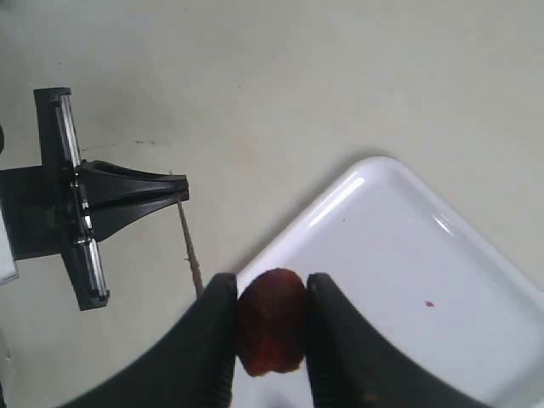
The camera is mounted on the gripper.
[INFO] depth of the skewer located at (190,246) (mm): 413
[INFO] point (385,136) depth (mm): 336
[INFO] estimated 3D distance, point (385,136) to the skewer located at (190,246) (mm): 212
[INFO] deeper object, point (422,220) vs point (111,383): point (422,220)
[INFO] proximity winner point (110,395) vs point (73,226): point (110,395)
